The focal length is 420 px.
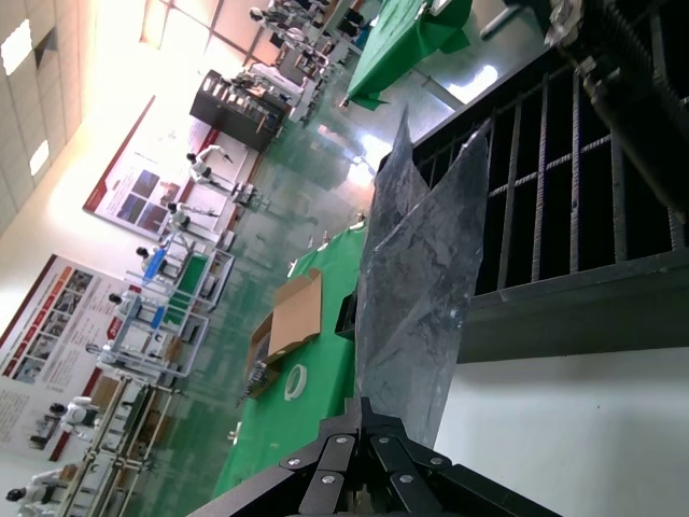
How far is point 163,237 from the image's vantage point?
294.89 inches

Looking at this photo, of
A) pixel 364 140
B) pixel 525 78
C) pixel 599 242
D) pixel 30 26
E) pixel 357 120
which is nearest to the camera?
pixel 599 242

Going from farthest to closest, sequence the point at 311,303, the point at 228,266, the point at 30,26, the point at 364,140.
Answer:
the point at 228,266 > the point at 30,26 > the point at 364,140 > the point at 311,303

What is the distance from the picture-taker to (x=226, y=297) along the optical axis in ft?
20.63

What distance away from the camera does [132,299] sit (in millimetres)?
6059

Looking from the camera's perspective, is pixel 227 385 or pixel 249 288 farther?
pixel 249 288

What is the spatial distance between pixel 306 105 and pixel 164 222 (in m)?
3.42

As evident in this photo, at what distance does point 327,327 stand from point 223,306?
547.2 cm

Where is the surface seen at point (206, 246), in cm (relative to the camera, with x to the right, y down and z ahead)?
(-230.0, -17.6, 716.7)

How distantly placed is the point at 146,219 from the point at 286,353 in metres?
7.15

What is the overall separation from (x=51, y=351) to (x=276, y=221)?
14.141 ft

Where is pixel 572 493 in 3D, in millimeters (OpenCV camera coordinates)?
(226, 233, 410)

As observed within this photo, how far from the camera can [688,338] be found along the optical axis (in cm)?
37.1

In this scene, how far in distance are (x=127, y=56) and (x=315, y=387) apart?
28.852 ft

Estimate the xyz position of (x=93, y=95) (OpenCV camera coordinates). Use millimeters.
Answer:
(-4317, -2798, 7260)

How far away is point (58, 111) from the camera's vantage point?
6490mm

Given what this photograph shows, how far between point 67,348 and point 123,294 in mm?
1381

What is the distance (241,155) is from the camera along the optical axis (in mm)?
8237

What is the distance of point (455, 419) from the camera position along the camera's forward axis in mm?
575

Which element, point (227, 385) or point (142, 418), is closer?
point (227, 385)

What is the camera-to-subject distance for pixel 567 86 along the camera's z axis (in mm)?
496

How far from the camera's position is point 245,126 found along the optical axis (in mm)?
7940

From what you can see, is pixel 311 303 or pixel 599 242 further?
pixel 311 303
